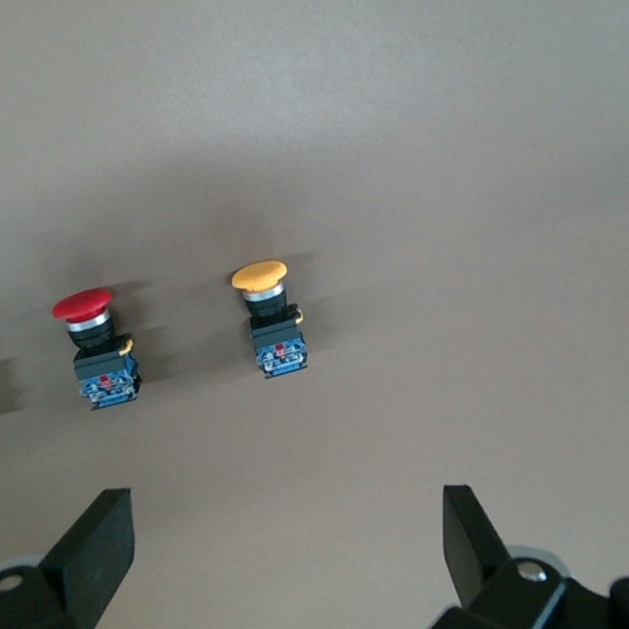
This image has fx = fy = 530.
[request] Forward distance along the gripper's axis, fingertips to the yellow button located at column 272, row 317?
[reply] 217mm
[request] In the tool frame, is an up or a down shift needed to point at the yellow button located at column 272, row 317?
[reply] up
